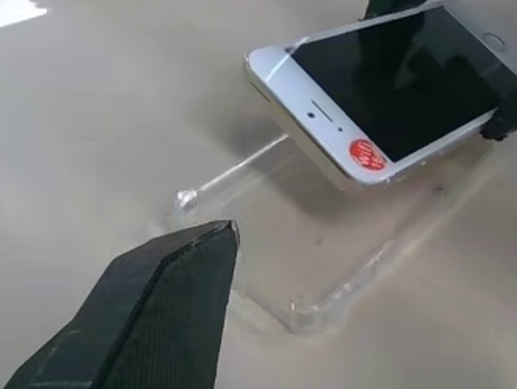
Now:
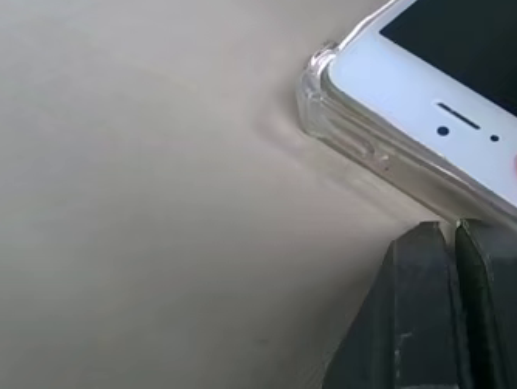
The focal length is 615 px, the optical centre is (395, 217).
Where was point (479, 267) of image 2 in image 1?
on the gripper
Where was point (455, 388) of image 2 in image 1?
on the gripper
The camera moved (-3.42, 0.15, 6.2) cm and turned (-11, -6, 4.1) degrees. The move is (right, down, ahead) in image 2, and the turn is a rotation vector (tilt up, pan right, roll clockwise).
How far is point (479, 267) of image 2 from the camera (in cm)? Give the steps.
Same point in image 1: it moves with the camera, so can't triangulate
Depth by eye ≈ 7.9 cm
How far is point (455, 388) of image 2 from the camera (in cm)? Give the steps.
Same point in image 1: it moves with the camera, so can't triangulate
Depth by eye ≈ 5.9 cm
